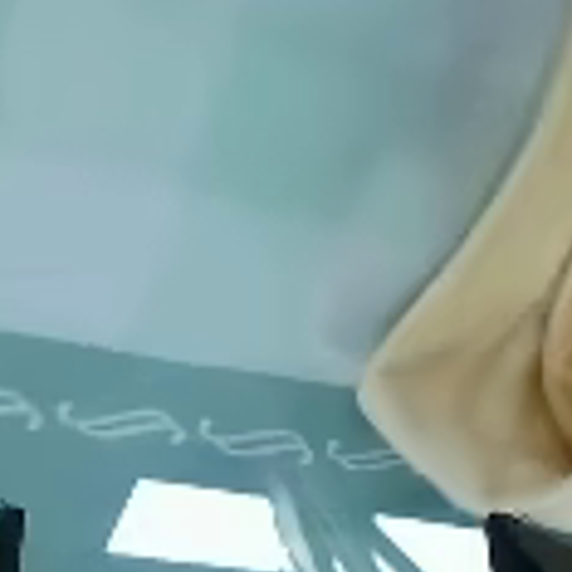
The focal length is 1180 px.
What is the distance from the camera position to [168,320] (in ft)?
0.853

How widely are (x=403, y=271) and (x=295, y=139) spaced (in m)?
0.047

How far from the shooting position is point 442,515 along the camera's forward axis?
326 millimetres

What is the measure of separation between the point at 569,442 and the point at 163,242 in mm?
135

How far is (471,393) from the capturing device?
302 mm

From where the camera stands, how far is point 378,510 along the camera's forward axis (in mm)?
316

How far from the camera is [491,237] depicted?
0.911ft

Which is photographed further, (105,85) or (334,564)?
(334,564)

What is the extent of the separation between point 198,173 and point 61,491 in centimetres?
8.4

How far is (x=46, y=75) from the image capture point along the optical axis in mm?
222

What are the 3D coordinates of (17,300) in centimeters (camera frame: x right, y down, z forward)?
(-5.6, 0.3, 24.4)

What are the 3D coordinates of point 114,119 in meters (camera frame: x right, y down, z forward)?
(-0.033, -0.032, 0.232)

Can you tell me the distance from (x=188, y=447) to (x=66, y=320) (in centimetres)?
4.9

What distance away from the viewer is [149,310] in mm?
257

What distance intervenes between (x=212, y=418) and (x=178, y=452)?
0.039 feet

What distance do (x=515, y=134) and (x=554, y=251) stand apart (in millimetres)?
35

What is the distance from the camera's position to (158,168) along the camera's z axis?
240 mm

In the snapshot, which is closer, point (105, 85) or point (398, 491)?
point (105, 85)

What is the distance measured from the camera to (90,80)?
22.6 centimetres

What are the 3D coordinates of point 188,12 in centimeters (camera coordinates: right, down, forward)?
(-1.9, -5.2, 22.6)
